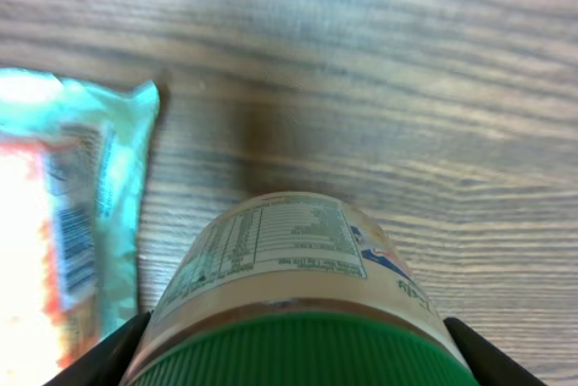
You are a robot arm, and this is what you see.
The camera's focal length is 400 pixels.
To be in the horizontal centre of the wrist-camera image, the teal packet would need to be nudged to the right.
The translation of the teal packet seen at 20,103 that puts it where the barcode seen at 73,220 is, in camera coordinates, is 3 cm right, 4 cm down and 2 cm back.
